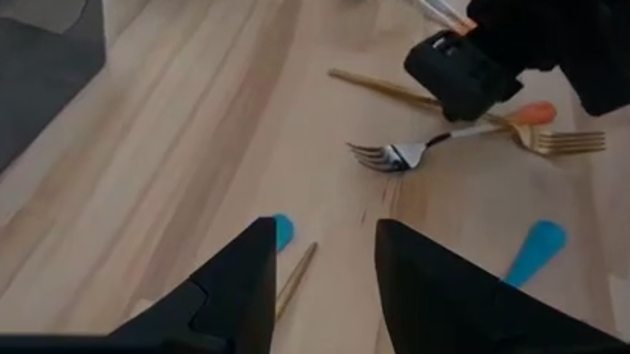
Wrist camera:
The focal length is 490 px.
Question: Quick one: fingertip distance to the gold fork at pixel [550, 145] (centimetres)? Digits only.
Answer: 34.0

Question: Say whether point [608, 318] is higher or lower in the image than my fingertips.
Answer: lower

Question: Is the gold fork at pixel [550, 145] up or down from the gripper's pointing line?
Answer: down

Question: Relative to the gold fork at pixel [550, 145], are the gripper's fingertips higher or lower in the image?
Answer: lower

